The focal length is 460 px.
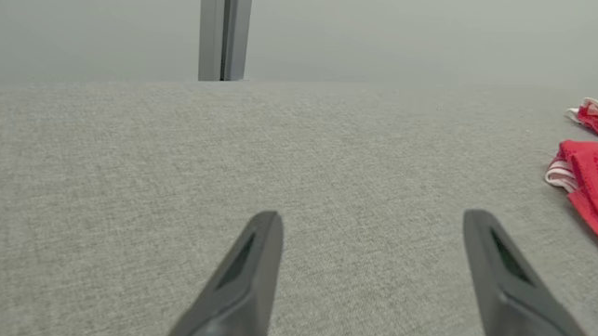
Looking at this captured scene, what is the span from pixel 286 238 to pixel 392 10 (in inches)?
24.04

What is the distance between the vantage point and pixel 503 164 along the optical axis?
28.5cm

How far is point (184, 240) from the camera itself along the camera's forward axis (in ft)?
0.610

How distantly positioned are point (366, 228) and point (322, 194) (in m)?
0.031

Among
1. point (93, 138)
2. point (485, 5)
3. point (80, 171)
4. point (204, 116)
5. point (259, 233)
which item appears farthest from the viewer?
point (485, 5)

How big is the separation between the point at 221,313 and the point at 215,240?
0.366ft

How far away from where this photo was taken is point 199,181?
0.730 feet

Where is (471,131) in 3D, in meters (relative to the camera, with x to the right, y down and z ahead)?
(0.131, -0.029, 0.333)

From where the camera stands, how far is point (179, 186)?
0.711ft

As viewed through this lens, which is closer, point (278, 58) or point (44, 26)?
point (44, 26)

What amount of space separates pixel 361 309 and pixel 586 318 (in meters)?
0.101

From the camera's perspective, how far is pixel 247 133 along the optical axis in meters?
0.274

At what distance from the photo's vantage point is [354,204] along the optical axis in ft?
0.728

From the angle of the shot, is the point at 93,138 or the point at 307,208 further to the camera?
the point at 93,138

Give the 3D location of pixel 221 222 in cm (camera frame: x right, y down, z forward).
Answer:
(-3.1, 2.3, 19.7)

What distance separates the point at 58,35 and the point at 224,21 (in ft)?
0.631

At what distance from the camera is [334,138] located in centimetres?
28.3

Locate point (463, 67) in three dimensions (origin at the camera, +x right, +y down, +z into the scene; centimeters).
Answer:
(30.9, -19.2, 83.0)

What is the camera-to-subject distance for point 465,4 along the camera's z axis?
2.475 ft

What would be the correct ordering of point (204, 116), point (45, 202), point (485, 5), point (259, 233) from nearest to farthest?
point (259, 233)
point (45, 202)
point (204, 116)
point (485, 5)

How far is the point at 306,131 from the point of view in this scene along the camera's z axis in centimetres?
28.8

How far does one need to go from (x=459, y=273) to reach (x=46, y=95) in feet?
0.810

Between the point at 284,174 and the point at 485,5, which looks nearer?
the point at 284,174
